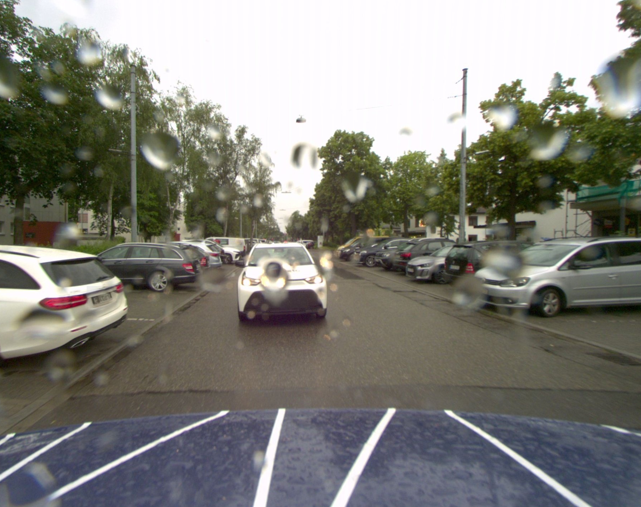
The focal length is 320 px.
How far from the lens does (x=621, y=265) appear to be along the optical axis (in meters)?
7.47

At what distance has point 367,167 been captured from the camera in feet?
103

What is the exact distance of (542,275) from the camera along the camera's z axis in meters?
7.38

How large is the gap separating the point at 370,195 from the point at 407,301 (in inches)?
976

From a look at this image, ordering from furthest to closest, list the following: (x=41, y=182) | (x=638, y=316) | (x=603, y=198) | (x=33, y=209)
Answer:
(x=33, y=209) → (x=603, y=198) → (x=41, y=182) → (x=638, y=316)

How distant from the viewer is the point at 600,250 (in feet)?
24.9

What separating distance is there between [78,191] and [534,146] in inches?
1128

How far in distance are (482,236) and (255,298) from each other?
5770cm

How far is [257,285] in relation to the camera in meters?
5.78

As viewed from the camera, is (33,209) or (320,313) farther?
(33,209)

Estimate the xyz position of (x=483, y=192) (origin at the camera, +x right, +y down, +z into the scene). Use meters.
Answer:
(9.33, -3.59, 20.24)

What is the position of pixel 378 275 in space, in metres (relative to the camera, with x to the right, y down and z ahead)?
(2.68, 1.05, 16.12)

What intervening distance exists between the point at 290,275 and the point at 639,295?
7049mm

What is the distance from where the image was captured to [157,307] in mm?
7786

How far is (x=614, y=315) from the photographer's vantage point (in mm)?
8165

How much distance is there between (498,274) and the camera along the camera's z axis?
26.9 feet

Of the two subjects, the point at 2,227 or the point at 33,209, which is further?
the point at 33,209

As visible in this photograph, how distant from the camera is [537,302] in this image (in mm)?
7229

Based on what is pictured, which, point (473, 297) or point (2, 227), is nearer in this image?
point (473, 297)

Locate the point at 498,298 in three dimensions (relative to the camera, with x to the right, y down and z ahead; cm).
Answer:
(377, 97, 756)

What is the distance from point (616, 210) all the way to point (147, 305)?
88.4 ft

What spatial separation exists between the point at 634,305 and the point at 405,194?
30236mm

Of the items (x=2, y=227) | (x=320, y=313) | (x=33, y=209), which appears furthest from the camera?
(x=33, y=209)
